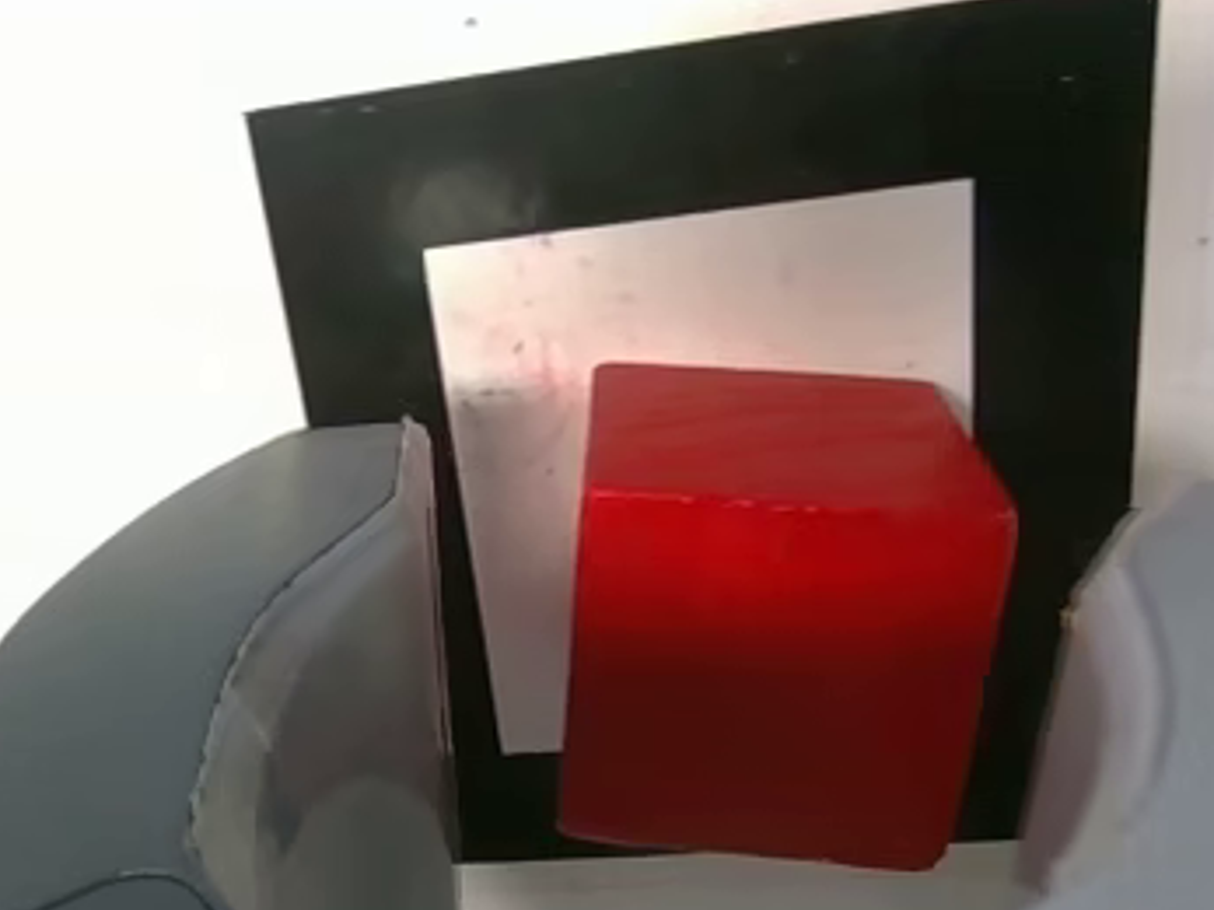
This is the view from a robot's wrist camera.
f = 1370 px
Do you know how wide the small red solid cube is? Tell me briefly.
Somewhere near 0.039 m.
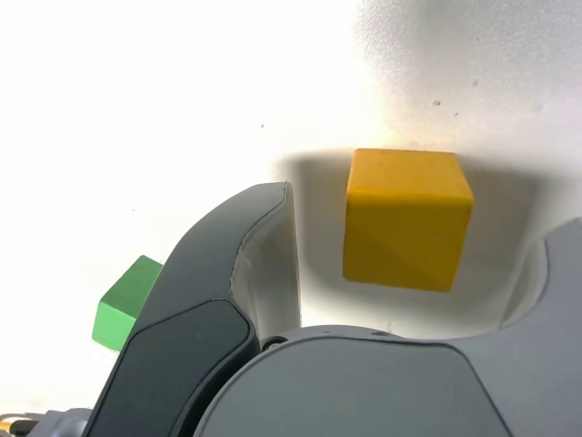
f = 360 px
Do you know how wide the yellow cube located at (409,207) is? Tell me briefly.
Somewhere near 0.038 m.
